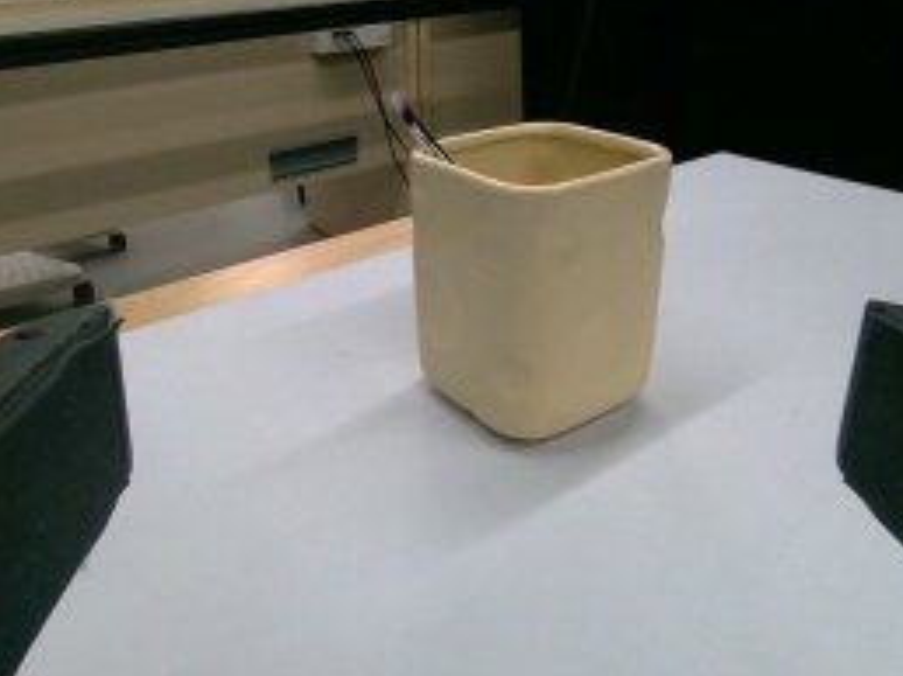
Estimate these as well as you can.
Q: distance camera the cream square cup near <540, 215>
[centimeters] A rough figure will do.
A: 26 centimeters.
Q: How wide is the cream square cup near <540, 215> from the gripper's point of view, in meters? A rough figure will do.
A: 0.10 meters.
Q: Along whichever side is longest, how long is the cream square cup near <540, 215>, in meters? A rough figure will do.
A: 0.14 meters.
